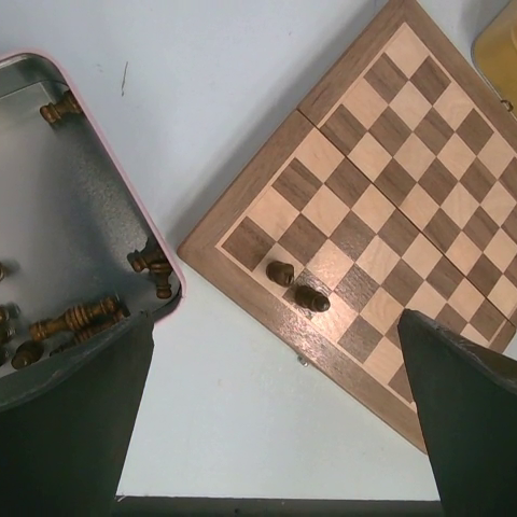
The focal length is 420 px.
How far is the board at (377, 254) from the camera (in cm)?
36.9
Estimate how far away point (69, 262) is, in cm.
29.8
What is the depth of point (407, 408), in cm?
36.0
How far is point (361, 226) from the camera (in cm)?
33.8
